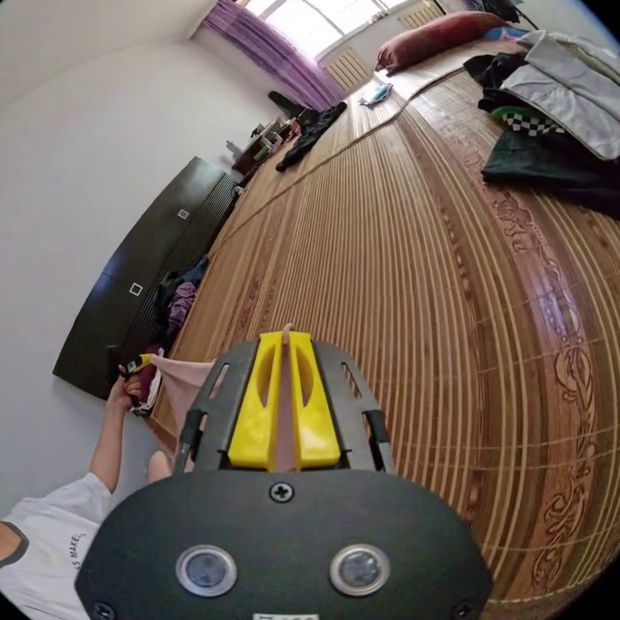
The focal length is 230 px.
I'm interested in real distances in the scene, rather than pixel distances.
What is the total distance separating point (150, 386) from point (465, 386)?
4.327 ft

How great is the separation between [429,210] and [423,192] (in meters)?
0.06

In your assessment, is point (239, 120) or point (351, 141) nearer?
point (351, 141)

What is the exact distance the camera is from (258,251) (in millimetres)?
885

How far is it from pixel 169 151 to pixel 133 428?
8.705 feet

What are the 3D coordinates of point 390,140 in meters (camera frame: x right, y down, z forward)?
(0.264, -0.523, 0.599)

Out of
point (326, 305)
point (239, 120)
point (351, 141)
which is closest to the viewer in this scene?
point (326, 305)

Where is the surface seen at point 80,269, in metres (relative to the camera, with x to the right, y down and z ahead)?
(-1.703, -0.304, 1.189)

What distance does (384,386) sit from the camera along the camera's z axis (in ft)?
1.04

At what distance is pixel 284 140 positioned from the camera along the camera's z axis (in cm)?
226.6

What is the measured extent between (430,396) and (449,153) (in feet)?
1.54

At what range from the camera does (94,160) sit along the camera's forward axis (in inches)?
50.58

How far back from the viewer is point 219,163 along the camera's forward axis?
87.93 inches

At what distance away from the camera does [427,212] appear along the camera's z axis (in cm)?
39.8

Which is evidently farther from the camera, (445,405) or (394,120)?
(394,120)

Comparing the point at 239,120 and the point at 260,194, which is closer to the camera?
the point at 260,194

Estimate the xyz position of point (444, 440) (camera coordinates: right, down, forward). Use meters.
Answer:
(0.160, 0.150, 0.225)

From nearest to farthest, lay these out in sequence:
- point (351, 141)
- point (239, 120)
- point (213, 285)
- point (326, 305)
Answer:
point (326, 305) → point (351, 141) → point (213, 285) → point (239, 120)

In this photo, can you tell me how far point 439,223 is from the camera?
367mm

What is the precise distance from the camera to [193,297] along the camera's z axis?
1268 millimetres

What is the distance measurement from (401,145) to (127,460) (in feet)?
7.76

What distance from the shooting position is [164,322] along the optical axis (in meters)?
1.29

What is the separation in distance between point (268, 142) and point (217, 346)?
2.39 meters
